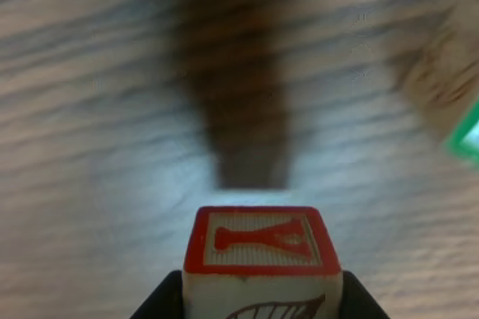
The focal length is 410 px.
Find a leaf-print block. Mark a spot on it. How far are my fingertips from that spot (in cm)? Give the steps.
Where the fingertips would meet: at (251, 294), depth ≈ 9.5 cm
Leaf-print block: at (261, 266), depth ≈ 7.8 cm
Forward = object depth - fingertip depth = 7.8 - 9.5 = -1.7 cm
Right of the fingertips ≈ 0.2 cm
Down from the fingertips ≈ -1.1 cm
Straight-line distance = √(forward² + right² + down²) = √((-1.7)² + 0.2² + (-1.1)²) = 2.0 cm
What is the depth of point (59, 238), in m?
0.135
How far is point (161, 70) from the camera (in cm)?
10.9
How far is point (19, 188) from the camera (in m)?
0.125
